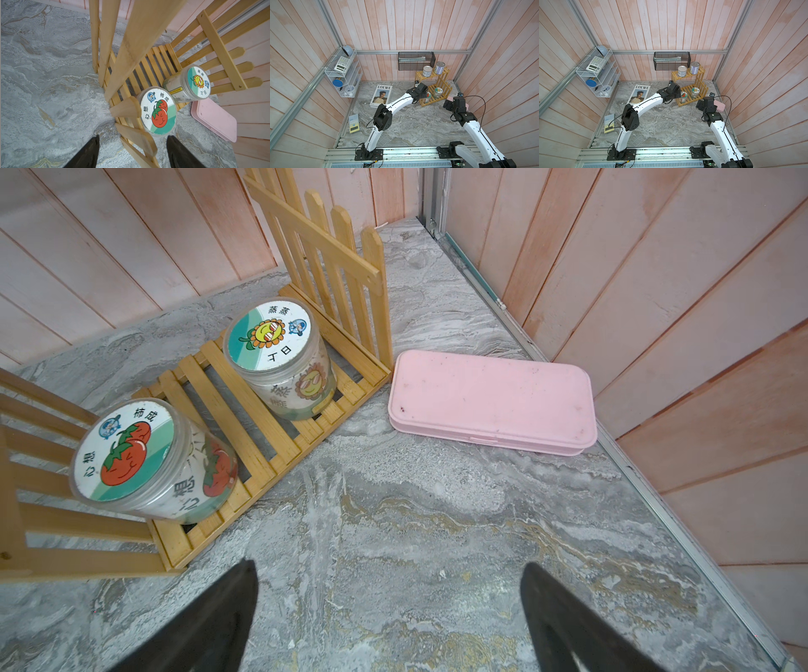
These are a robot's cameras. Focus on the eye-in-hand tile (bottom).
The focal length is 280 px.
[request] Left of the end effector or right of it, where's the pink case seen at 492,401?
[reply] right
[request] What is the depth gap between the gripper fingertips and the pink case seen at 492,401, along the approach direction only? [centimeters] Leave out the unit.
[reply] 20.6
